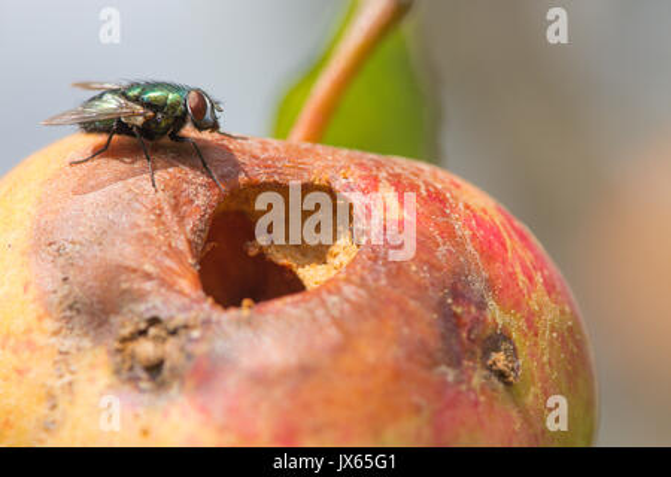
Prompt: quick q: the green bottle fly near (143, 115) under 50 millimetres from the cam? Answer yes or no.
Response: no

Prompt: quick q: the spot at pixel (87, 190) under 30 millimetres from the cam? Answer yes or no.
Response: no

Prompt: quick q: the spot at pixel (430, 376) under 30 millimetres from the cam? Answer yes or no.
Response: no

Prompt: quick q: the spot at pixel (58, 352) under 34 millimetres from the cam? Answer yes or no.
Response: no

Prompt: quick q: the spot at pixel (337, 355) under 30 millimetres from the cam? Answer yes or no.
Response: no

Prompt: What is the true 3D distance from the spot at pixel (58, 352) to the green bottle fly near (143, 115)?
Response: 0.6 inches

